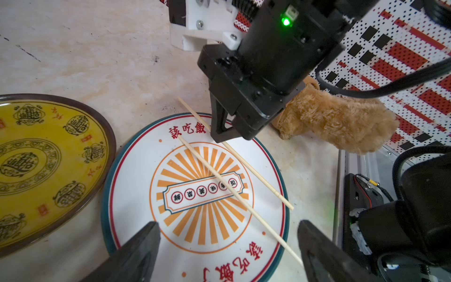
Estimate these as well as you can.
Q: Scanning the camera image from right to left, does the shaggy tan plush toy at column 337, row 122 show up later than the gripper?
A: no
Q: If someone wants to set a spoon beside the held stick at column 260, row 176 on the same side as the gripper, which side, left or right, in the camera's view should they use?
A: left
Q: If a push sent the held stick at column 260, row 176 sliding toward the shaggy tan plush toy at column 337, row 122, which direction would it head from the camera's viewpoint, right or left?
A: right
